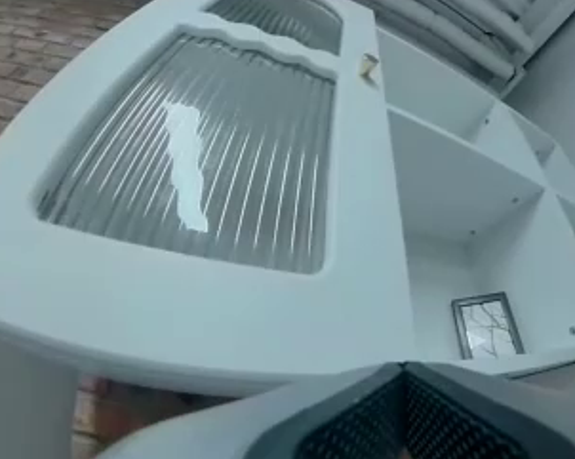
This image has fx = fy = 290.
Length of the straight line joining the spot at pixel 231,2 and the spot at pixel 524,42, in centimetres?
Roughly 127.5 cm.

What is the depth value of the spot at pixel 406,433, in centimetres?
I'd say 9.3 cm.

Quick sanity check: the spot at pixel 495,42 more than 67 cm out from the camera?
yes

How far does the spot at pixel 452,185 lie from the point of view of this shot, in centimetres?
About 43.7 cm.

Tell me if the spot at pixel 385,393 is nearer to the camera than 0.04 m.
no

